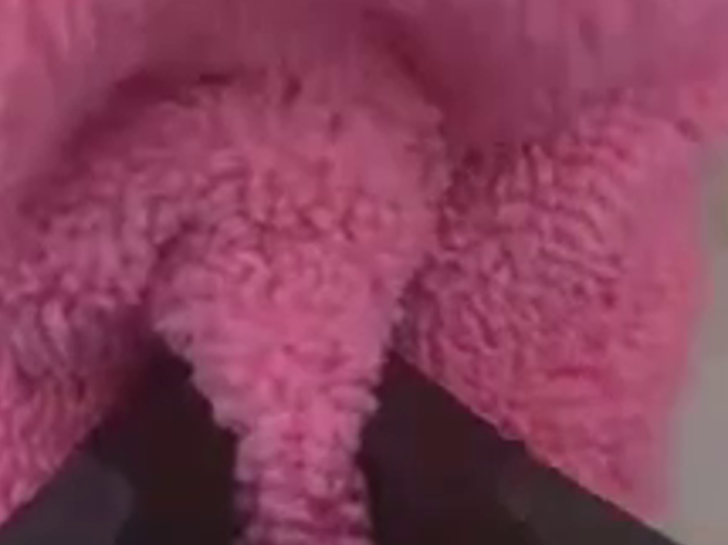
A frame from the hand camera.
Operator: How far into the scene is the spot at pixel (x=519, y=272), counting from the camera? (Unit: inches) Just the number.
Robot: 4.2
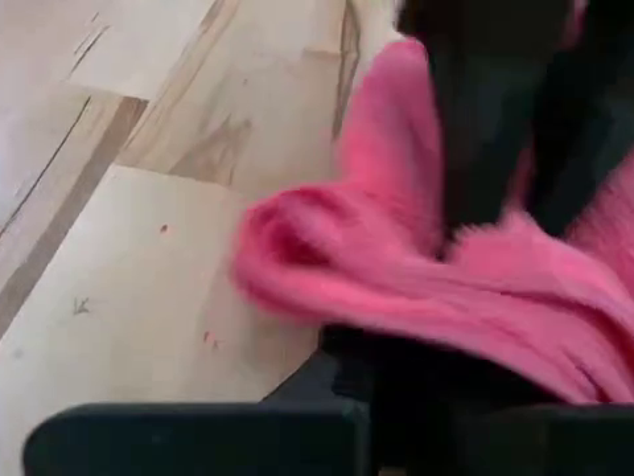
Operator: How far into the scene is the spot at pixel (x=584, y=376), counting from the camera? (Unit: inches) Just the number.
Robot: 3.2
